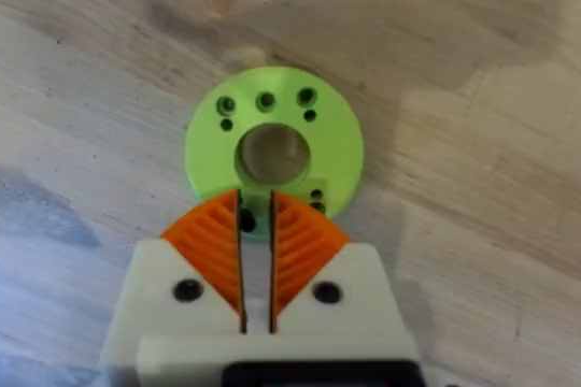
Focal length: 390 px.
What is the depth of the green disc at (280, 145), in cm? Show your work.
Real span ≈ 8.7 cm
Endpoints: (188, 174), (357, 122)
Span in pixels = √((357 − 188)² + (174 − 122)²) = 177 px
Depth = focal length × real span ÷ span in pixels = 390 × 8.7 ÷ 177 = 19.2 cm
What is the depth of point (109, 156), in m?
0.22
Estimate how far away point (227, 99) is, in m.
0.19
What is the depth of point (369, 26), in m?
0.19
